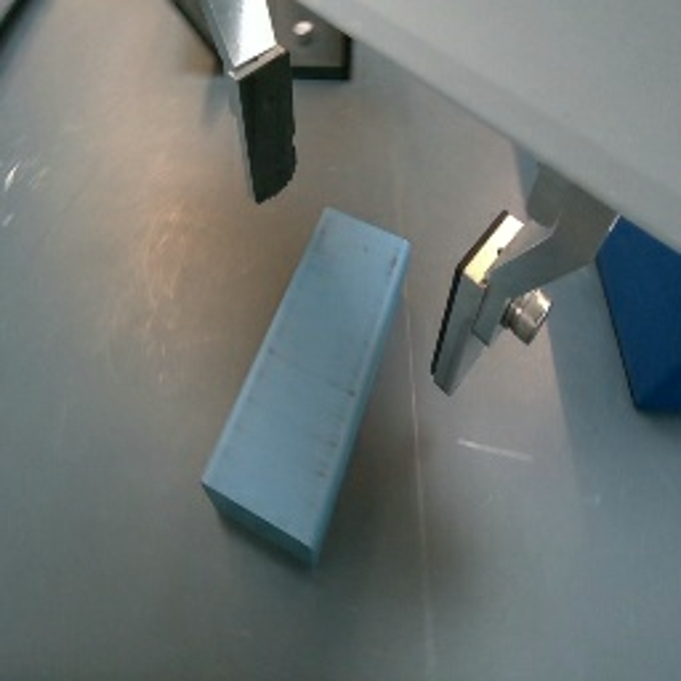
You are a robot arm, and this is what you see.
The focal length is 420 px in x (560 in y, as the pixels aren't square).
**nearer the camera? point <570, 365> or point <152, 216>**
point <570, 365>

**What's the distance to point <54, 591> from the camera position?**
0.140 metres

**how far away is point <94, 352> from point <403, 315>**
0.136 metres

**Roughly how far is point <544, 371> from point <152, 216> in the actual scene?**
0.195 metres

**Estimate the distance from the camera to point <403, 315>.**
0.190 metres

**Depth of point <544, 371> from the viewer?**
0.179 metres

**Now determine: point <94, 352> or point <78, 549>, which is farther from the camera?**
point <94, 352>

